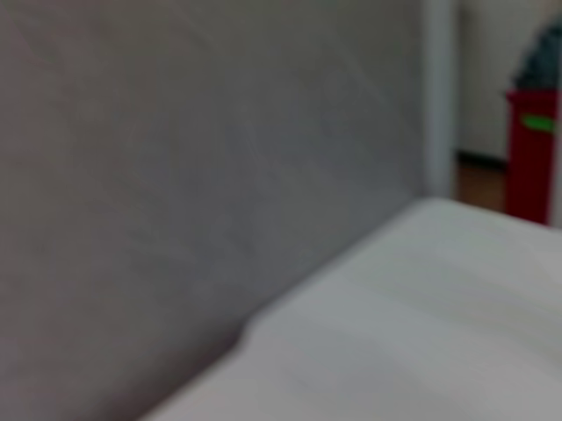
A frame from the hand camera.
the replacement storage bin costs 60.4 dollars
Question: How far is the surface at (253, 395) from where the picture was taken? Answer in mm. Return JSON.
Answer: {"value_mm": 498}

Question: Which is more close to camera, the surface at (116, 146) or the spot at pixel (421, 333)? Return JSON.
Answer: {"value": "surface at (116, 146)"}

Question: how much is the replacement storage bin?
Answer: the replacement storage bin costs 60.4 dollars.

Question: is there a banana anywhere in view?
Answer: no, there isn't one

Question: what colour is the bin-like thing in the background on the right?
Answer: red, with a bit of green

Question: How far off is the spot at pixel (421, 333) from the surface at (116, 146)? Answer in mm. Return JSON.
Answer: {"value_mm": 341}

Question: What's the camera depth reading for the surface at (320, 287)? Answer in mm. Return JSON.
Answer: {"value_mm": 623}

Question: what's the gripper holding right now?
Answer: nothing that can be seen

